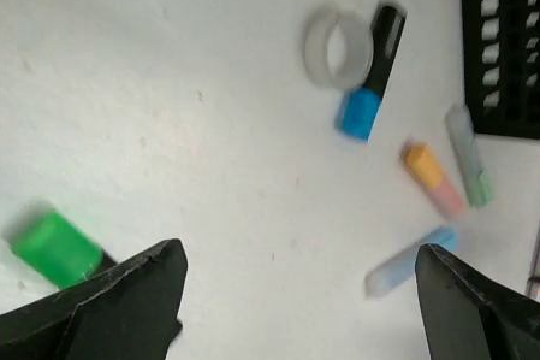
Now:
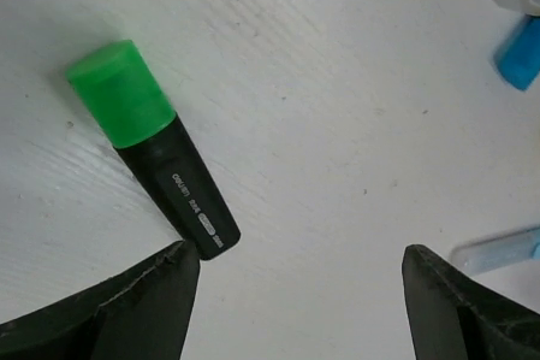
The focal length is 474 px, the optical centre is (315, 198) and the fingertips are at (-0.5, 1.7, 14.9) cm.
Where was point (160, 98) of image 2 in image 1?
[87, 243]
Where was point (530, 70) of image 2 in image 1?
[366, 125]
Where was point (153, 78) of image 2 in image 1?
[78, 230]
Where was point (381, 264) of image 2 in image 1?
[307, 311]
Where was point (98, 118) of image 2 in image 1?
[42, 272]
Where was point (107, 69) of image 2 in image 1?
[41, 236]
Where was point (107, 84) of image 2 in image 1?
[43, 247]
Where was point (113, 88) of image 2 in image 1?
[48, 248]
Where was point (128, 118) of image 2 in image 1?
[64, 266]
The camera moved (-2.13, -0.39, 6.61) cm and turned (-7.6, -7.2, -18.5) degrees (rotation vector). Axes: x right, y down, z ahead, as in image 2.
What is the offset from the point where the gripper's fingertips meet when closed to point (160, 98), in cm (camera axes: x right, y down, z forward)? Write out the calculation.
Same point in image 1: (87, 243)
Lens distortion: small
With the camera's turn undone = (87, 243) rotated by (7.6, 7.2, 18.5) degrees = (162, 118)
Parallax in y = 118 − 98 = 20 px
Pixels from centre = 118 − 198 = -80 px
Depth = (focal length × move down − pixels from centre × move ahead) / parallax = (474 × (-0.39) − (-80) × 6.61) / 20 = (-184.86 − (-528.8)) / 20 = 343.94 / 20 = 17.2 cm
Right of the camera = (x − centre x) × depth / focal length = (160 − 315) × 17.2 / 474 = -5.6 cm
Down from the camera = (y − centre y) × depth / focal length = (98 − 198) × 17.2 / 474 = -3.6 cm
From the fingertips = (right, down, depth) − fingertips = (-5.6, -3.6, 17.2) − (-0.5, 1.7, 14.9) = (-5.1, -5.3, 2.3) cm
Would the fingertips close on that exact spot? no
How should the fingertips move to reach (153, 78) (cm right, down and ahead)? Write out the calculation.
Same point in image 1: (78, 230)
Lens distortion: small
With the camera's turn undone = (78, 230) rotated by (7.6, 7.2, 18.5) degrees = (157, 104)
Parallax in y = 104 − 78 = 26 px
Pixels from centre = 104 − 198 = -94 px
Depth = (focal length × move down − pixels from centre × move ahead) / parallax = (474 × (-0.39) − (-94) × 6.61) / 26 = (-184.86 − (-621.34)) / 26 = 436.48 / 26 = 16.8 cm
Right of the camera = (x − centre x) × depth / focal length = (153 − 315) × 16.8 / 474 = -5.7 cm
Down from the camera = (y − centre y) × depth / focal length = (78 − 198) × 16.8 / 474 = -4.3 cm
From the fingertips = (right, down, depth) − fingertips = (-5.7, -4.3, 16.8) − (-0.5, 1.7, 14.9) = (-5.2, -6.0, 1.9) cm
Would the fingertips close on that exact spot? no
